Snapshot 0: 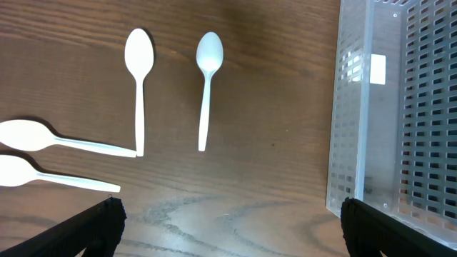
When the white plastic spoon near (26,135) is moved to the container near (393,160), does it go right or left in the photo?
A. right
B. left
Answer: A. right
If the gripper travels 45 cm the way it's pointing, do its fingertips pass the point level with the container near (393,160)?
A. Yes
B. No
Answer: A. Yes
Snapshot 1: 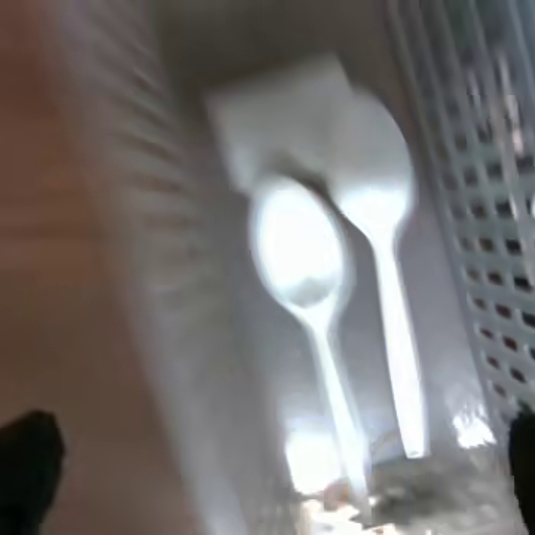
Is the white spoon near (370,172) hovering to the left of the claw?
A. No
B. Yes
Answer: A. No
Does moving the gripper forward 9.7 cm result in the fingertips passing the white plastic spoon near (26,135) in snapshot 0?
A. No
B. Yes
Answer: A. No
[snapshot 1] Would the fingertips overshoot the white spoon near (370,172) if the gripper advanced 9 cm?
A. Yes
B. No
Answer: B. No
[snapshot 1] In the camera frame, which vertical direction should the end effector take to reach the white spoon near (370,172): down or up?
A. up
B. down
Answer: A. up
